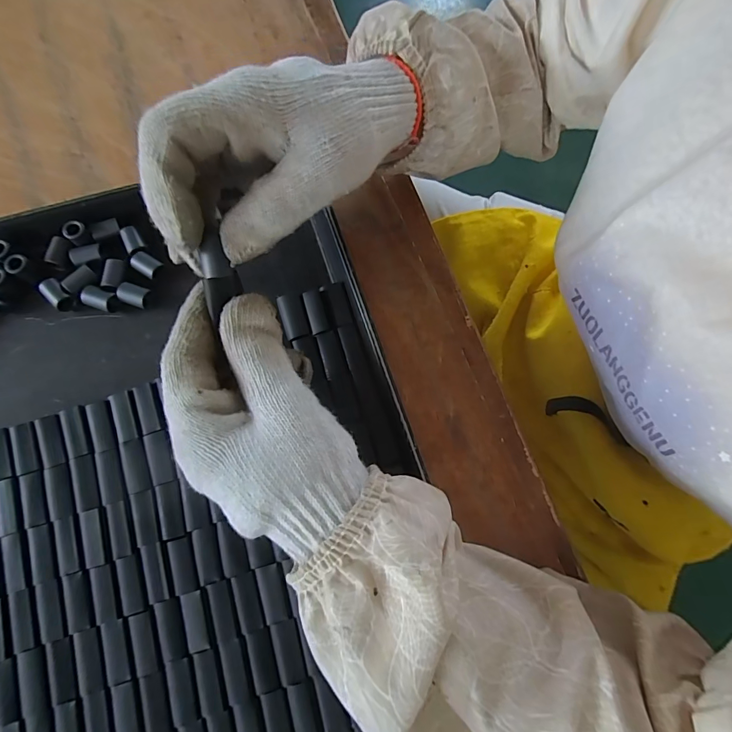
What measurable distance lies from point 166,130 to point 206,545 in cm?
21.4

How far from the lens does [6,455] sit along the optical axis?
244 mm

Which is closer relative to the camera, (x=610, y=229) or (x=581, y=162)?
(x=610, y=229)

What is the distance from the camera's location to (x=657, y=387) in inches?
8.31

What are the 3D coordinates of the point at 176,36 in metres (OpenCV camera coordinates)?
(-0.161, -0.280, 0.339)

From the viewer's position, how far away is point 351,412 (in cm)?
25.7

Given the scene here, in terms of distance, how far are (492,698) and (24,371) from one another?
33.2 cm

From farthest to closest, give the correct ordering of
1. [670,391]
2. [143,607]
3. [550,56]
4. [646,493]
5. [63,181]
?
[646,493] > [63,181] > [550,56] > [143,607] > [670,391]

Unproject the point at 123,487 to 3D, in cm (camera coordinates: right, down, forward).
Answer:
(-14.7, 7.3, 24.1)

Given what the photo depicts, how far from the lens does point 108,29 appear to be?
1.103ft

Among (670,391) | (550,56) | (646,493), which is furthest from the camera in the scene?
(646,493)

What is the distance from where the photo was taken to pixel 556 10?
0.855ft

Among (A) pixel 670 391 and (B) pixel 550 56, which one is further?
(B) pixel 550 56

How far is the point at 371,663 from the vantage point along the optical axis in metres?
0.150

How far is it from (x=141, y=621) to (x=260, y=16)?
0.461 meters

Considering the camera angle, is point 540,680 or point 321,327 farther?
point 321,327

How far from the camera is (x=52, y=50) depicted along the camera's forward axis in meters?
0.333

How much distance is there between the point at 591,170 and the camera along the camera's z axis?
10.06 inches

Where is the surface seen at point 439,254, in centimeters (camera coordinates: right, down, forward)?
(5.8, -8.8, 31.6)

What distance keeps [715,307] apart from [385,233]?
203mm

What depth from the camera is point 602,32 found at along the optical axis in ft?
0.770

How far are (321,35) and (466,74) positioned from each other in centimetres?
21.1

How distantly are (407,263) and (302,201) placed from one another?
13.2 cm
